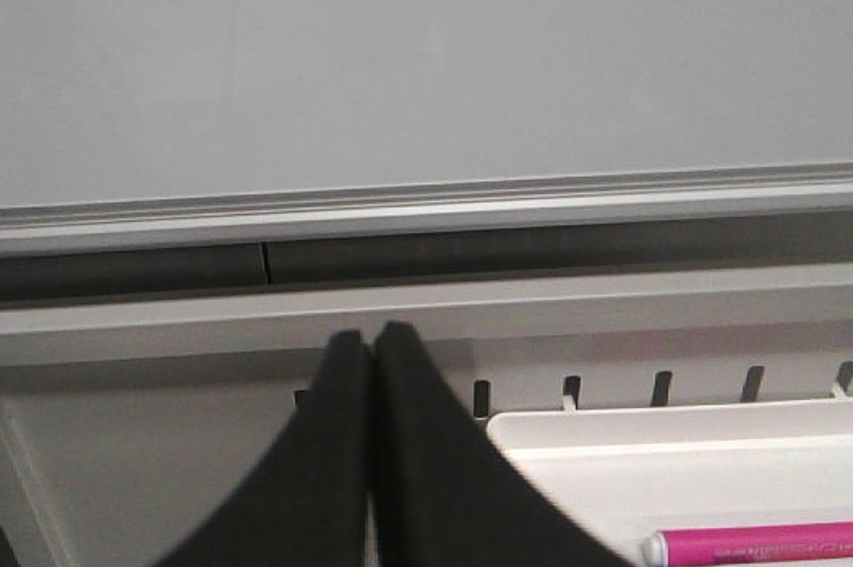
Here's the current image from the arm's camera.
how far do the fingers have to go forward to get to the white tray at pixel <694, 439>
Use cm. Around 20.7 cm to go.
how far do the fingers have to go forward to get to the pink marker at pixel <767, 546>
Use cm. Around 15.4 cm to go.
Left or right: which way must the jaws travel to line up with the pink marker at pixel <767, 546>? Should be right.
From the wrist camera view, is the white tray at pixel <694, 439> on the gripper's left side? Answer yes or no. no
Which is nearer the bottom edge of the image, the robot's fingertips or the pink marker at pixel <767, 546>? The pink marker at pixel <767, 546> is nearer the bottom of the image than the robot's fingertips.
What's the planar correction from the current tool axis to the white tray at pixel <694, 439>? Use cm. You'd move 15.2 cm to the right and 18.0 cm down.
